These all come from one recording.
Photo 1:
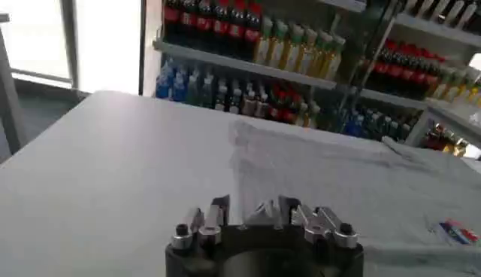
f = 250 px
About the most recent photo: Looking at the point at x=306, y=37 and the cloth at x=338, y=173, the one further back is the point at x=306, y=37.
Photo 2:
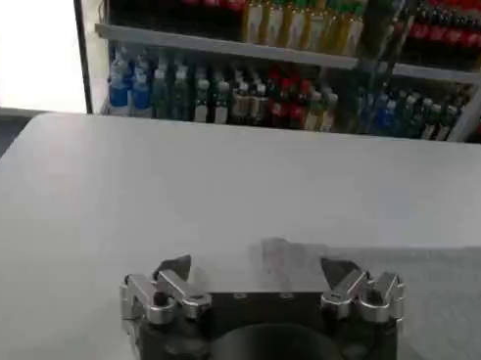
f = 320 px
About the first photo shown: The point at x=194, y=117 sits 17.2 inches from the camera.
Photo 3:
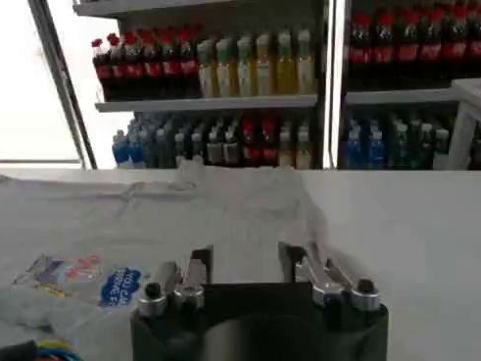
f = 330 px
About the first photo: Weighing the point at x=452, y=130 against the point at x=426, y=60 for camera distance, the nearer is the point at x=452, y=130.
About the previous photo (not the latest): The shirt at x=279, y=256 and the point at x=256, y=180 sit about 4.0 inches from each other.
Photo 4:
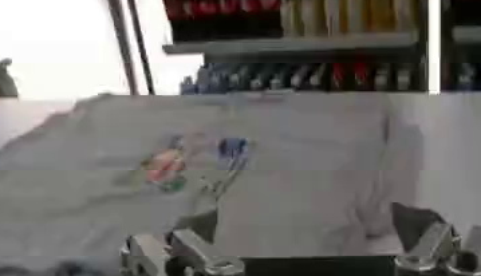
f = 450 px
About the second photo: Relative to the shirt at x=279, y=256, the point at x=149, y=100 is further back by 34.4 inches.
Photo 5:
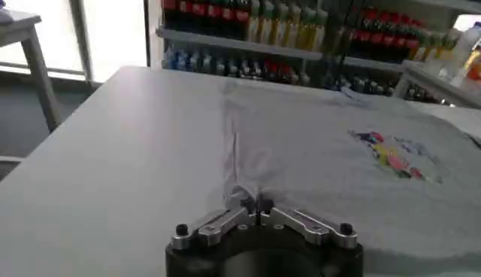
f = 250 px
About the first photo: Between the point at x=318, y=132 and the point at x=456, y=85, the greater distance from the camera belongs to the point at x=456, y=85.
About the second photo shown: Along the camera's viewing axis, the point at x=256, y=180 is 13.4 inches out.
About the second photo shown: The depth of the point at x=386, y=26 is 41.7 inches.
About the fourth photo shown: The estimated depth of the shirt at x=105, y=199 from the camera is 19.3 inches.
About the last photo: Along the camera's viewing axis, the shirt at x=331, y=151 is 17.0 inches out.
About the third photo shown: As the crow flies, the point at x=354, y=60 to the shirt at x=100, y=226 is 38.2 inches.
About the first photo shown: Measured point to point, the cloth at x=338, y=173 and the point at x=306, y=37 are 37.1 inches apart.
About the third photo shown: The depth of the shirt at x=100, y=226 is 15.9 inches.
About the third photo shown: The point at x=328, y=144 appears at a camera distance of 45.2 inches.
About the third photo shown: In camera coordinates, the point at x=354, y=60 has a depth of 42.0 inches.
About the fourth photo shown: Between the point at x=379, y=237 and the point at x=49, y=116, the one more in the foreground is the point at x=379, y=237.
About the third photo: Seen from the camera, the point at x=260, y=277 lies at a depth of 11.9 inches.
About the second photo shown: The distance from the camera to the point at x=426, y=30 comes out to 46.1 inches.
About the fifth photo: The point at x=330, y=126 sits 20.2 inches from the camera.
